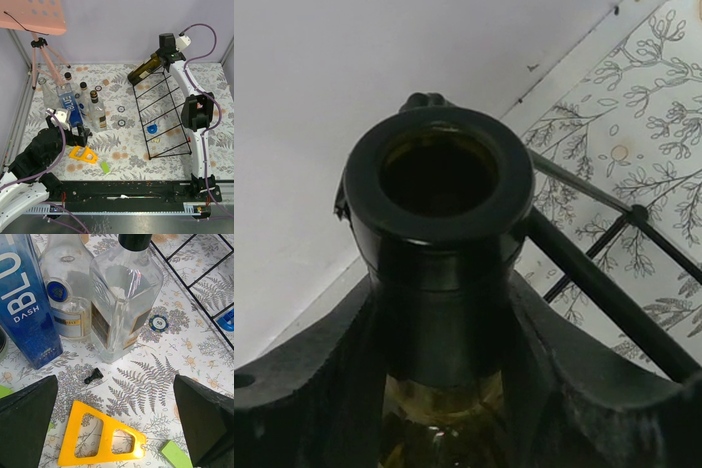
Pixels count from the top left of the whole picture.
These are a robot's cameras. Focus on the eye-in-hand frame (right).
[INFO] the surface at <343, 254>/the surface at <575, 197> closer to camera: the surface at <575, 197>
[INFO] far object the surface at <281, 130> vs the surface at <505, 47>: the surface at <505, 47>
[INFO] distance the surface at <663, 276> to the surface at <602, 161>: 7 centimetres
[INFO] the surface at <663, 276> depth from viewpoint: 29 centimetres
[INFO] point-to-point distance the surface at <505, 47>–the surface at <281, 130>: 13 centimetres
